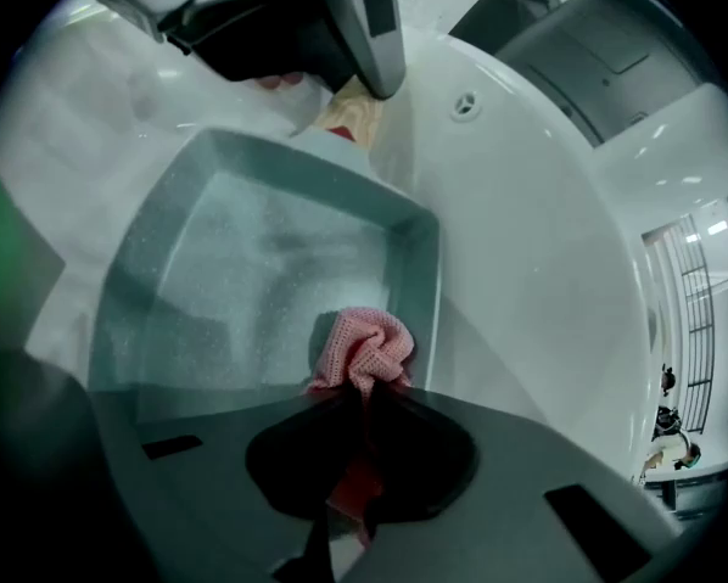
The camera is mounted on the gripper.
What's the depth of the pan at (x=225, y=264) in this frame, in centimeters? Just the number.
9.1
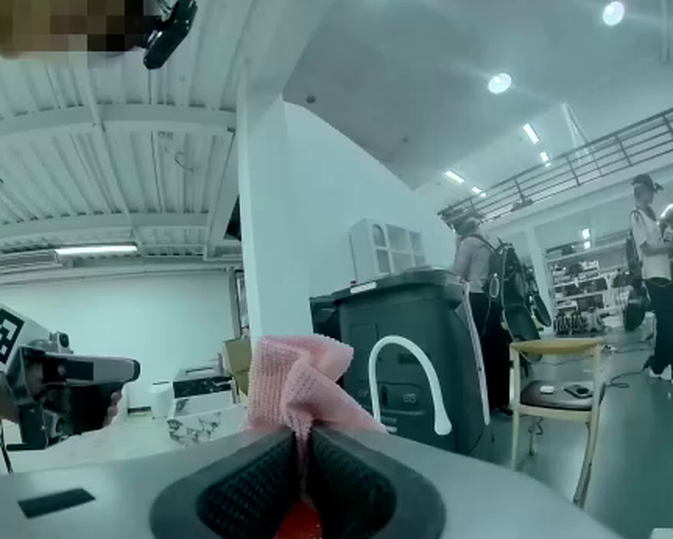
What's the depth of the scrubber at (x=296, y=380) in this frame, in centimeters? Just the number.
9.5
